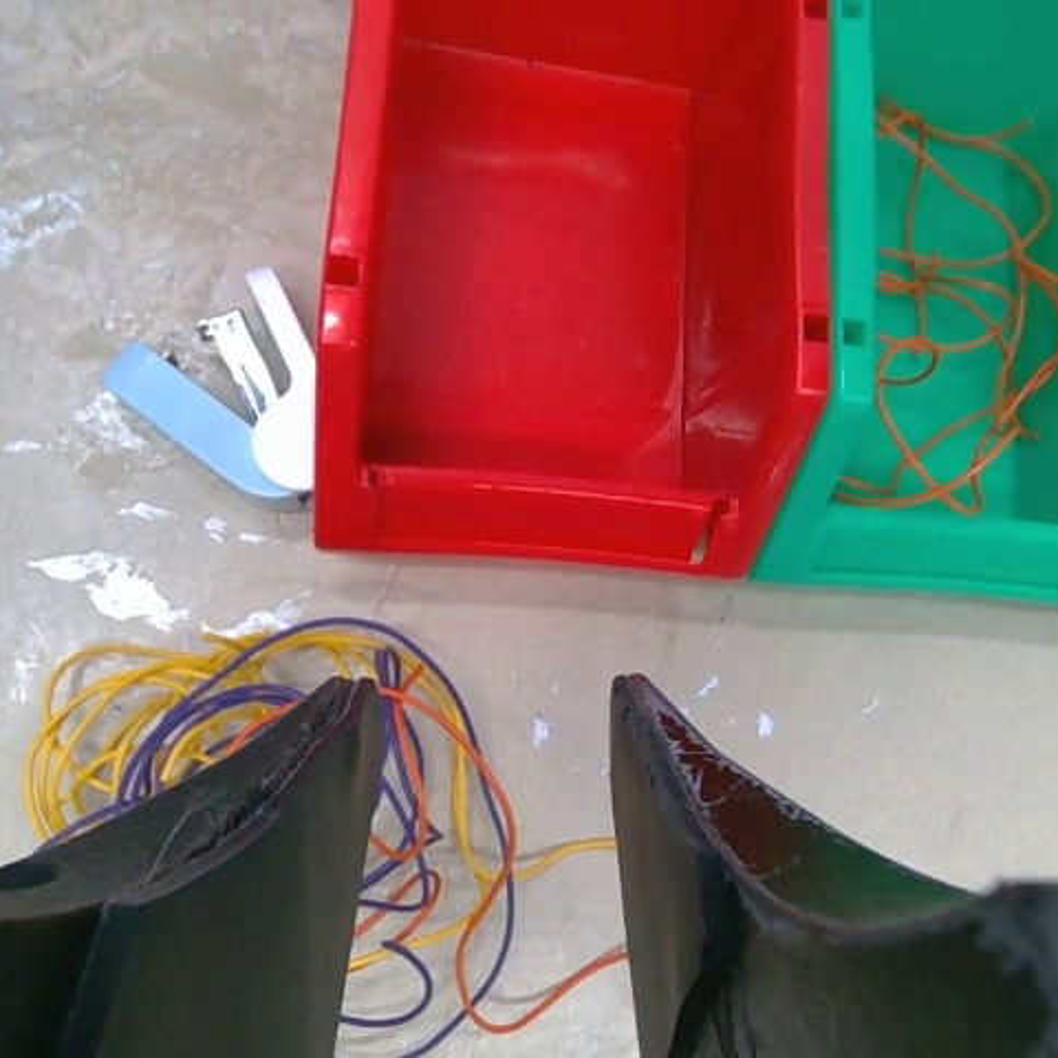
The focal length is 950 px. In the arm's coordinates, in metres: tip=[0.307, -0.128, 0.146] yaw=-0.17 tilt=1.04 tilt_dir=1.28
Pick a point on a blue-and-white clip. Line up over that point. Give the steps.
Blue-and-white clip: pixel (221, 408)
Spot straight below the gripper: (418, 709)
Error right in the image ≈ -0.057 m
Error up in the image ≈ 0.077 m
Image right, in the arm's axes = (cos(yaw), sin(yaw)) = (cos(-0.17), sin(-0.17)) = (0.986, -0.169)
Image up, in the arm's axes = (-sin(yaw), cos(yaw)) = (0.169, 0.986)
Move = error right * image right + error up * image up = -0.057 * (0.986, -0.169) + 0.077 * (0.169, 0.986) = (-0.043, 0.086) m
Target = tip + move = (0.307, -0.128) + (-0.043, 0.086) = (0.264, -0.042) m
Length of the move = sqrt((-0.043)^2 + 0.086^2) = 0.096 m
Lined up to begin with (within 0.02 m)? 0.096 >= 0.02, so no
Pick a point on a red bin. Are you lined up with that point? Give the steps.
Red bin: pixel (541, 265)
Spot straight below the gripper: (418, 709)
Error right in the image ≈ 0.034 m
Error up in the image ≈ 0.138 m
Image right, in the arm's axes = (cos(yaw), sin(yaw)) = (cos(-0.17), sin(-0.17)) = (0.986, -0.169)
Image up, in the arm's axes = (-sin(yaw), cos(yaw)) = (0.169, 0.986)
Move = error right * image right + error up * image up = 0.034 * (0.986, -0.169) + 0.138 * (0.169, 0.986) = (0.057, 0.130) m
Target = tip + move = (0.307, -0.128) + (0.057, 0.130) = (0.364, 0.002) m
Length of the move = sqrt(0.057^2 + 0.130^2) = 0.142 m
Lined up (within 0.02 m)? 0.142 >= 0.02, so no
